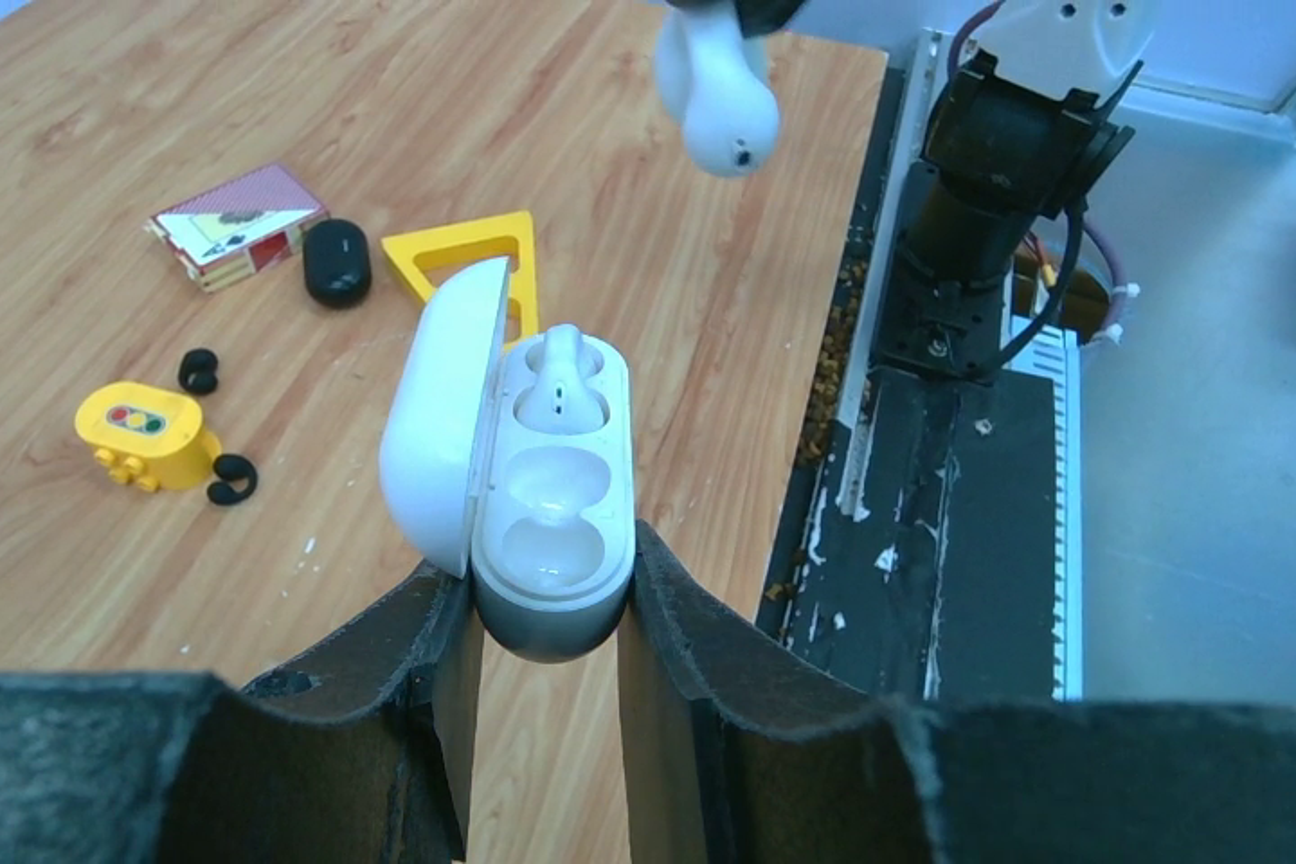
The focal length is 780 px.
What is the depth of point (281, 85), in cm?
60.1
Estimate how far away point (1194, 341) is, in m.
0.473
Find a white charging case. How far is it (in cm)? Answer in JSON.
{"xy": [506, 495], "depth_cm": 11.7}
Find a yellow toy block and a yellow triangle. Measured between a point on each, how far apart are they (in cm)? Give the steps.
Yellow toy block: pixel (141, 427), depth ≈ 37.4 cm
Yellow triangle: pixel (459, 243), depth ≈ 48.0 cm
Difference in the image plane ≈ 18.1 cm
Depth difference = 48.0 - 37.4 = 10.6 cm
Total distance = sqrt(difference in the image plane^2 + depth difference^2) = sqrt(18.1^2 + 10.6^2) = 21.0 cm
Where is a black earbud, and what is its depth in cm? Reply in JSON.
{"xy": [231, 467], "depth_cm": 38.7}
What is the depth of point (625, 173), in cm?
54.9
